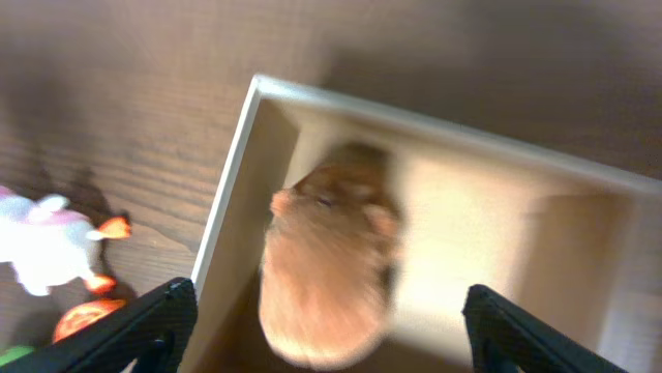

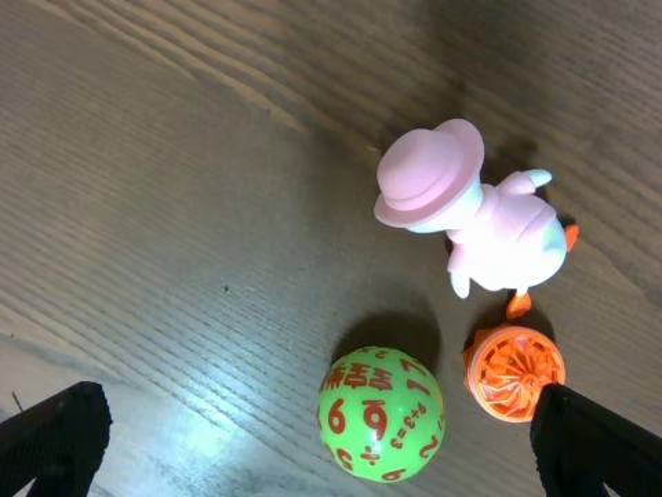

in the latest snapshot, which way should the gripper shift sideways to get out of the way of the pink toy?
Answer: Left.
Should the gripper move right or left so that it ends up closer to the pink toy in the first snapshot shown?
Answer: Left.
